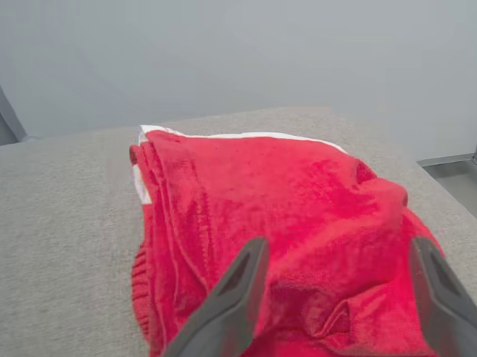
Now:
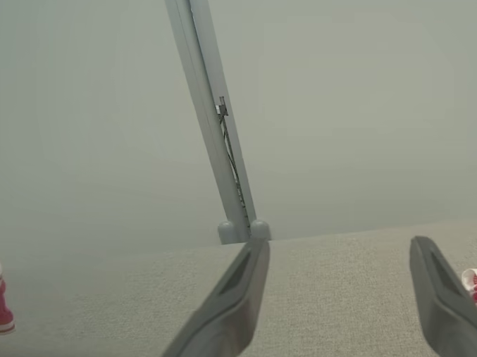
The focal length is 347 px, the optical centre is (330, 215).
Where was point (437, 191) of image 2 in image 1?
[254, 94]
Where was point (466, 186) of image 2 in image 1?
[284, 87]
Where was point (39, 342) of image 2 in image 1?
out of view
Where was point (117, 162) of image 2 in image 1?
out of view
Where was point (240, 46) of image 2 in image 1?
out of view
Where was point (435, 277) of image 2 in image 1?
on the gripper
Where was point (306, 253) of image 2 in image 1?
[19, 152]
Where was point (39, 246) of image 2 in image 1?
out of view
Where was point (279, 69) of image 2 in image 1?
out of view
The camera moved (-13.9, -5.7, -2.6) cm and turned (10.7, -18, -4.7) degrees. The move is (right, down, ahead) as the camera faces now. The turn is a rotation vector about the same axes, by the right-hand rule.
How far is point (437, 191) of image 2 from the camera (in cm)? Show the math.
Match in image 1: (254, 94)
Lens distortion: small
With the camera's turn undone = (254, 94) rotated by (-10.7, 18, 4.7) degrees = (372, 164)
Disparity in x = 372 − 437 = -65 px
Pixels from centre = 372 − 330 = 42 px
Depth = (focal length × move right − pixels from centre × move ahead) ÷ disparity = (347 × (-13.9) − 42 × (-2.6)) ÷ (-65) = (-4823.3 − (-109.2)) ÷ (-65) = -4714.1 ÷ (-65) = 72.5 cm
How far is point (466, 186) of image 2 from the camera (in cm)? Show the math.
Match in image 1: (284, 87)
Lens distortion: small
With the camera's turn undone = (284, 87) rotated by (-10.7, 18, 4.7) degrees = (401, 157)
Disparity in x = 401 − 466 = -65 px
Pixels from centre = 401 − 330 = 71 px
Depth = (focal length × move right − pixels from centre × move ahead) ÷ disparity = (347 × (-13.9) − 71 × (-2.6)) ÷ (-65) = (-4823.3 − (-184.6)) ÷ (-65) = -4638.7 ÷ (-65) = 71.4 cm
